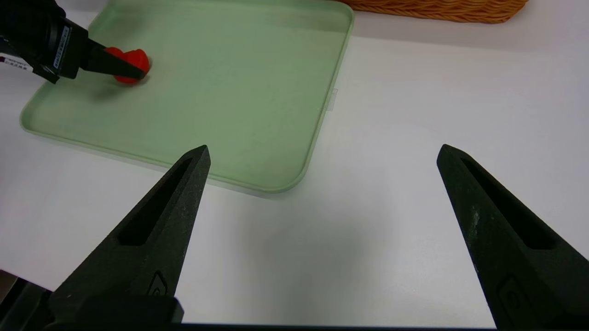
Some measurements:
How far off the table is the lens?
It's 26.4cm up.
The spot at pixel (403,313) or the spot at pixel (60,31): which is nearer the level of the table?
It's the spot at pixel (403,313).
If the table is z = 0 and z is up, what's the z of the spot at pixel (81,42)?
It's 8.2cm up.
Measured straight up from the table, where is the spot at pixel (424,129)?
It's 0.0cm up.
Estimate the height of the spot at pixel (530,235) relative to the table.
Its height is 17.9cm.
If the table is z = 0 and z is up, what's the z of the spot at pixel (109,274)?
It's 20.4cm up.
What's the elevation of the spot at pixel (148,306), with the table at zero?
Its height is 20.8cm.
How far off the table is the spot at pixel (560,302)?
Its height is 19.2cm.
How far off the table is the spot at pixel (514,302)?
It's 17.9cm up.
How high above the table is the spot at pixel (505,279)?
It's 17.7cm up.
